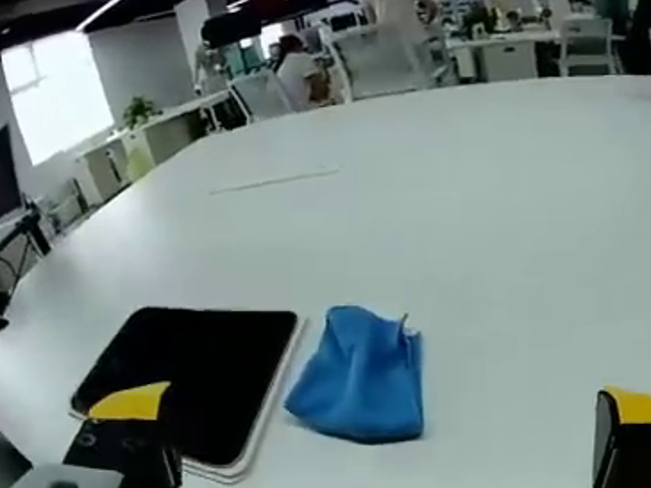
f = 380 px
**Question:** Say the depth of the cleaning cloth at <360, 374>. Report lengths in cm. Round it.
**Answer:** 24 cm

**Question:** Please report how much more distance separates the camera from the table at <562, 220> than from the surface at <469, 385>. Report lengths in cm. Round it.
**Answer:** 11 cm

**Question:** From the camera, how far is the surface at <439, 77> in cm? Round it.
**Answer:** 191 cm

**Question:** I need to know if the surface at <598, 218> is closer than 16 cm to the camera. True or false?
**Answer:** false

**Question:** Work out how far the surface at <426, 317> is from the camera's viewpoint. Report lengths in cm. Round it.
**Answer:** 29 cm

**Question:** The surface at <598, 218> and the table at <562, 220>: distance in cm? Round it.
**Answer:** 4 cm

